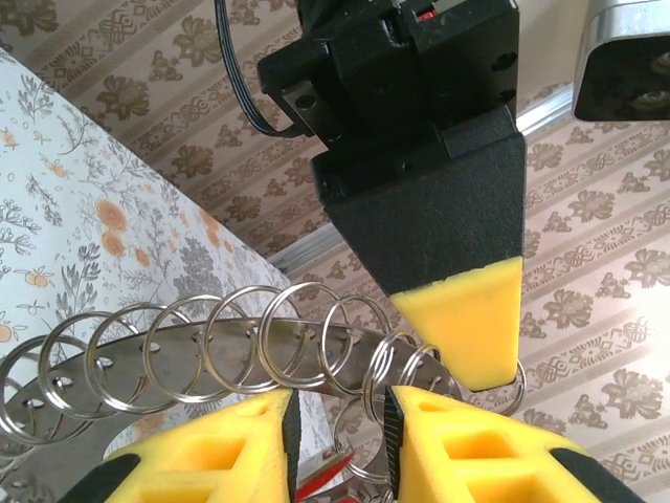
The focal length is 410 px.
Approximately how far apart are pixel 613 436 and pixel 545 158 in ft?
1.605

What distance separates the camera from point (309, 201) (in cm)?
83.7

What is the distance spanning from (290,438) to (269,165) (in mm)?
695

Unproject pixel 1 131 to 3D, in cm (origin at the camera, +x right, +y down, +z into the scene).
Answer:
(-31.0, -11.0, 37.2)

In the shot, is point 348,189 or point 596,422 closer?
point 348,189

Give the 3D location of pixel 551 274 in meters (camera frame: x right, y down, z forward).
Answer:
(0.357, 0.038, 0.680)

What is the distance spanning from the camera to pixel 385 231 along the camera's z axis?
0.116 m

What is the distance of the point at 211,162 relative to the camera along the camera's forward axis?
0.703 m

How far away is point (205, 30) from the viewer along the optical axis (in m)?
0.547

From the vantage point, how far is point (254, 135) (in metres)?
0.688

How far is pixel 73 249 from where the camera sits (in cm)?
37.8

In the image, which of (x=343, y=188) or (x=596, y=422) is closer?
(x=343, y=188)

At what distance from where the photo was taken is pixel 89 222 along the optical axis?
41.4cm

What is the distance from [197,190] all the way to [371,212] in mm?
680

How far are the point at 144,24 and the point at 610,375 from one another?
794 mm

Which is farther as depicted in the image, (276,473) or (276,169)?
(276,169)

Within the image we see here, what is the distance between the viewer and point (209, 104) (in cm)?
62.5
